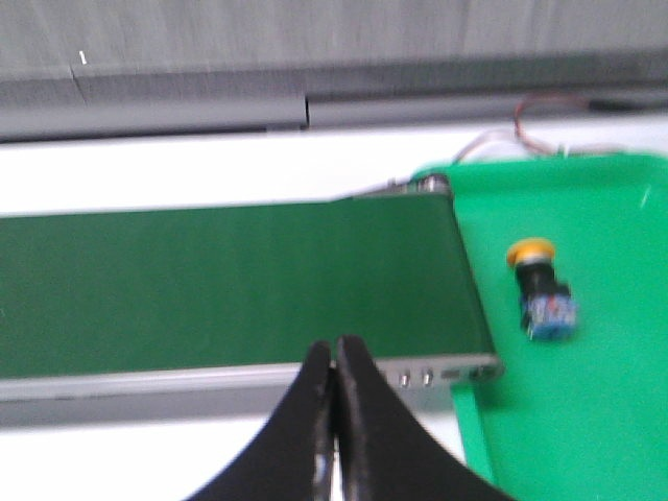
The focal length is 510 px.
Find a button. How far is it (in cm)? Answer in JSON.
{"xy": [542, 287], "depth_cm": 38.0}
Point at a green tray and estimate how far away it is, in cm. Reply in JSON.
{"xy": [586, 419], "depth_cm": 34.3}
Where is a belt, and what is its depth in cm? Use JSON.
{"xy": [231, 283], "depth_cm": 34.9}
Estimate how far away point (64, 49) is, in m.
0.52
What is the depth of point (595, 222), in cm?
46.0
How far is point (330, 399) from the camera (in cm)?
8.7
